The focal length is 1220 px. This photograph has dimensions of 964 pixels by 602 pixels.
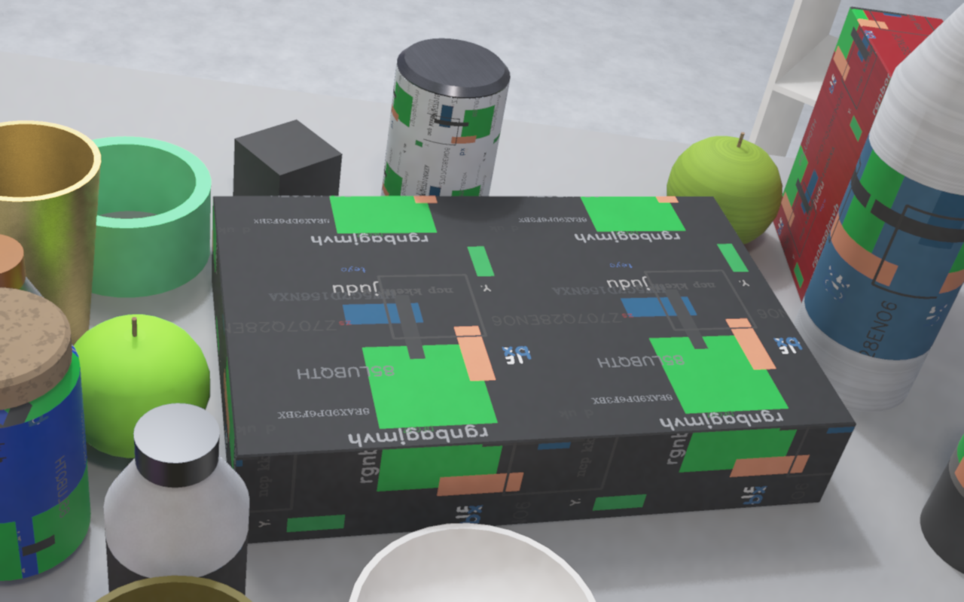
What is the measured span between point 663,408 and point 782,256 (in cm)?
26.6

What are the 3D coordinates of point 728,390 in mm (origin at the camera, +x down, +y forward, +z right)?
(44, 607, 122)

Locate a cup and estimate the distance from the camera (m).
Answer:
[55,217], 0.573 m

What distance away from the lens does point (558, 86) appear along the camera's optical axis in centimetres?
227.1

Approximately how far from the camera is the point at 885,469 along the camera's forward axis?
0.666 meters

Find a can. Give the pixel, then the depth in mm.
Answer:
(444, 120), 686 mm

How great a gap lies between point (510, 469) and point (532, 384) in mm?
45

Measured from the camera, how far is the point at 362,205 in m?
0.684

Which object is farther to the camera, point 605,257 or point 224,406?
point 605,257

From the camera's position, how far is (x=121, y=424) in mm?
554

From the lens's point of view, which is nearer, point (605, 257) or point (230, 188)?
point (605, 257)

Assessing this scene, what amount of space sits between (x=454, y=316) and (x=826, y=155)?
28.5cm

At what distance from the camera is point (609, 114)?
7.264 ft

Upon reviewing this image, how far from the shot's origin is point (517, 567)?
55.3 centimetres

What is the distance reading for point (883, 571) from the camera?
0.607 meters

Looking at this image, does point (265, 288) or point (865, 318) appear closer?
point (265, 288)

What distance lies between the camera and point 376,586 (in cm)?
52.9

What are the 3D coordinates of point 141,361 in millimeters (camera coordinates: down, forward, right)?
(28, 557, -155)

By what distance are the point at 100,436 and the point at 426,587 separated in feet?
0.540
